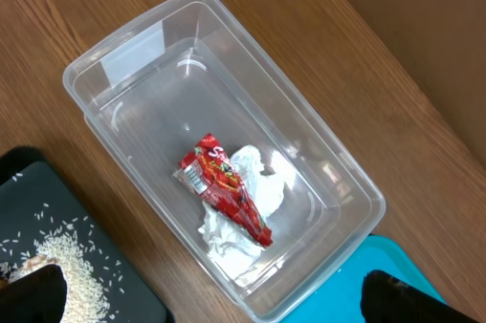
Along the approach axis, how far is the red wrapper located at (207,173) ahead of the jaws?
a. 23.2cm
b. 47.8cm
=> a.
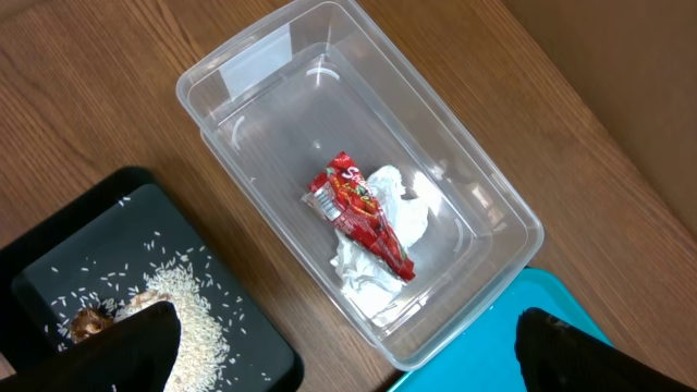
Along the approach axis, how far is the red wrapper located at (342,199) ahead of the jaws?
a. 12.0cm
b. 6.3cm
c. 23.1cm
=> c.
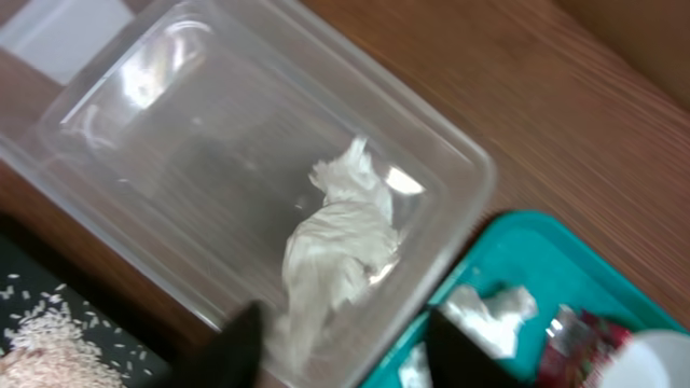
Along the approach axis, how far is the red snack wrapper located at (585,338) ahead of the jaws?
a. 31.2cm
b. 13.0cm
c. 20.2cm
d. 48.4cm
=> b.
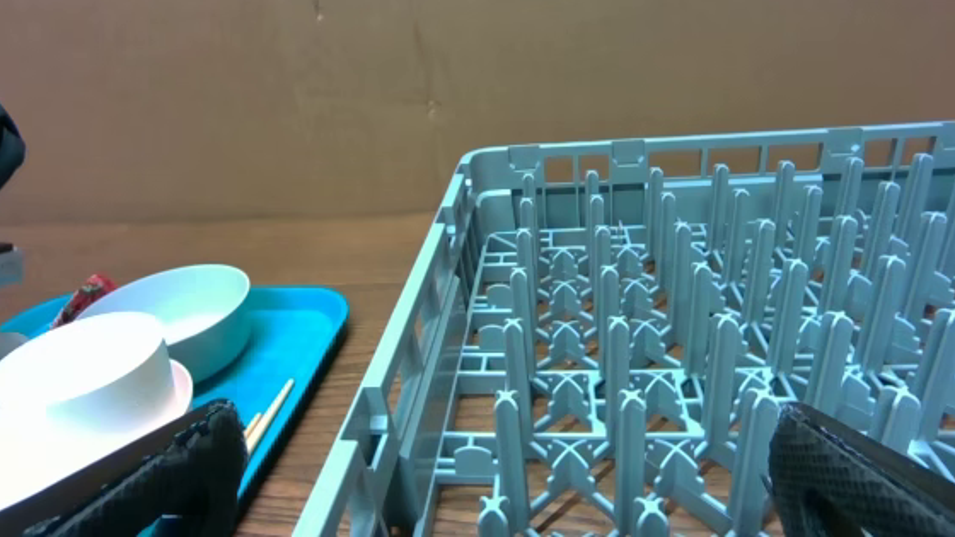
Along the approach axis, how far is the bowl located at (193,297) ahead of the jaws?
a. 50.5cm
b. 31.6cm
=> b.
